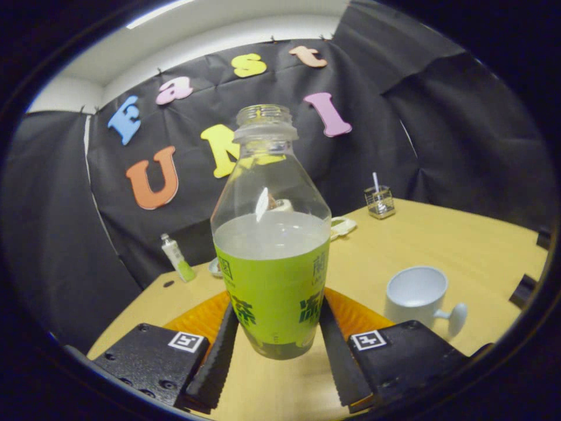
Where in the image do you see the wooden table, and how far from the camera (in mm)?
(426,239), 341 mm

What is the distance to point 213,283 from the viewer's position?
51.3cm

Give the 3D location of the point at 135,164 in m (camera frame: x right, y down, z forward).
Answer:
(-0.690, -0.257, 0.672)

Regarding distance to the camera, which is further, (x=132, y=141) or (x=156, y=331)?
(x=132, y=141)

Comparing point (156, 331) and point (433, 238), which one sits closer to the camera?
point (156, 331)

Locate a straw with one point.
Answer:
[376,182]

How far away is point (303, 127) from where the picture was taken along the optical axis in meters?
0.742

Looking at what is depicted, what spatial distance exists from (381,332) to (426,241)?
0.398 m

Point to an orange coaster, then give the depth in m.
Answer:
(199, 320), 0.087 m

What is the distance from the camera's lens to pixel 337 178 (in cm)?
79.1

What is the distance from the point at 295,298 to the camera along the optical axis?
8.8cm

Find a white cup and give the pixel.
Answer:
(417, 294)

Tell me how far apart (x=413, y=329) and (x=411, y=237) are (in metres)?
0.424

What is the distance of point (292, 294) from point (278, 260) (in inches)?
1.01

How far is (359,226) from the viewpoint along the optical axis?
607 mm

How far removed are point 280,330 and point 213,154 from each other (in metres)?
0.776

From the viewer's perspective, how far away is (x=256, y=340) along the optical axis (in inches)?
4.07

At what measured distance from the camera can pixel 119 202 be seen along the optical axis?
2.200 ft

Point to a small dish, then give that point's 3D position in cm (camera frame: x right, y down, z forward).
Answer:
(214, 268), at (-22.3, 22.6, 58.4)

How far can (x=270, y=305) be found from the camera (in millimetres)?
87

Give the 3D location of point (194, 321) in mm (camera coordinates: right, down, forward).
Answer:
(-52, 76, 85)

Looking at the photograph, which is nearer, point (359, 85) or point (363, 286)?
point (363, 286)
